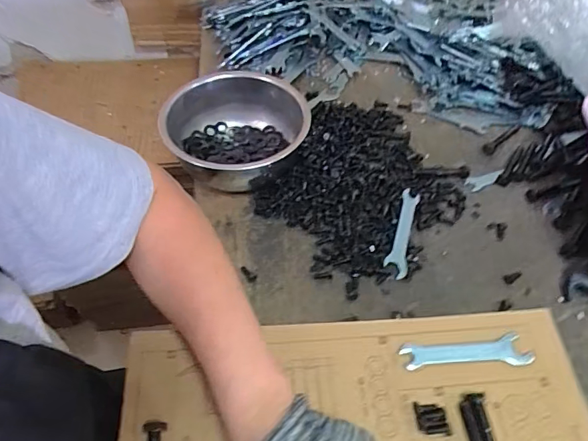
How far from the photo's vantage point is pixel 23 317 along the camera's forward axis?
0.817ft

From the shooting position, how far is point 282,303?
0.455m

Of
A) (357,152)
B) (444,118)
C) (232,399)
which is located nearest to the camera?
(232,399)

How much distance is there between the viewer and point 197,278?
0.328 meters

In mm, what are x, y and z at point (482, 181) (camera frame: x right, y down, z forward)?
(238, -49, 562)

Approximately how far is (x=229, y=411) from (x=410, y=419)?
153 mm

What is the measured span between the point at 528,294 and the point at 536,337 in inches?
2.93

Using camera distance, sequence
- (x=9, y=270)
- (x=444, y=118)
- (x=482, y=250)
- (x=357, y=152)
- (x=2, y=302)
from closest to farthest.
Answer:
(x=2, y=302)
(x=9, y=270)
(x=482, y=250)
(x=357, y=152)
(x=444, y=118)

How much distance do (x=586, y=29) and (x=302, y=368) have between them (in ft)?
1.610

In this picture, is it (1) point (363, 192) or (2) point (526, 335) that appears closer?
(2) point (526, 335)

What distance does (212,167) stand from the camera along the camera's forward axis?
1.544 ft

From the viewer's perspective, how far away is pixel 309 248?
492mm

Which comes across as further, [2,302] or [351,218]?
[351,218]

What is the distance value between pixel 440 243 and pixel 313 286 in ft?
0.509

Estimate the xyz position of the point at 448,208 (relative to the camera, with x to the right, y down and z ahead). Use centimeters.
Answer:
(18.4, -1.5, 53.2)

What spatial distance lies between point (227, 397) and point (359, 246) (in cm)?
23.6

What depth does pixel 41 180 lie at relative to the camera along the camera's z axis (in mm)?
263

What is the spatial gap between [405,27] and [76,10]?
23.53 inches

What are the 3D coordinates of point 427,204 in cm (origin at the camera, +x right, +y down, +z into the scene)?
(15.9, -1.9, 52.8)

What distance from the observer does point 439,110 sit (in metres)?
0.640

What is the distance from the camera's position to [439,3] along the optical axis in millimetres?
752

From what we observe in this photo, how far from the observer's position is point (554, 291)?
466mm

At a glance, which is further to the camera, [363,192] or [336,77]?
[336,77]
